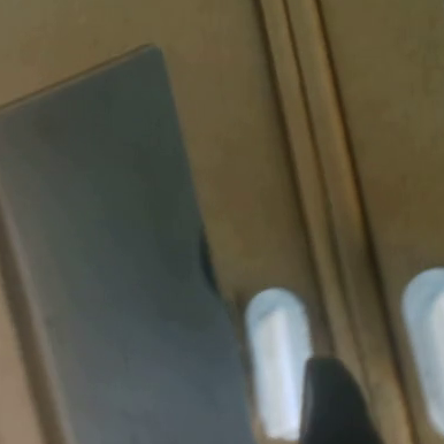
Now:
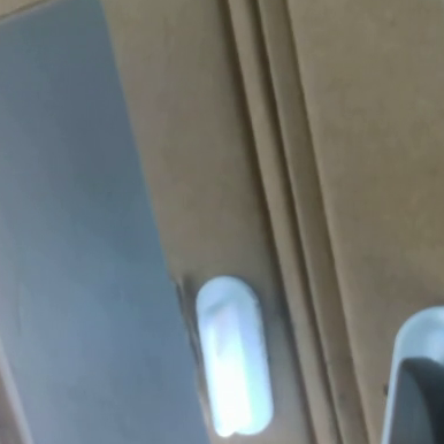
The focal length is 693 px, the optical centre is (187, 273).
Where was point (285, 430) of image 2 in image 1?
out of view
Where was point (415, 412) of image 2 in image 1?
on the gripper
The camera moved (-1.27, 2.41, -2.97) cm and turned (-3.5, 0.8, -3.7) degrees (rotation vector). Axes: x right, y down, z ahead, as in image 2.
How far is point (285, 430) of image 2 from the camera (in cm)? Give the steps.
Same point in image 1: out of view, so can't triangulate
Depth by eye ≈ 15.8 cm
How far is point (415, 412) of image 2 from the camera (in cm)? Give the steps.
Same point in image 1: it moves with the camera, so can't triangulate
Depth by eye ≈ 9.9 cm
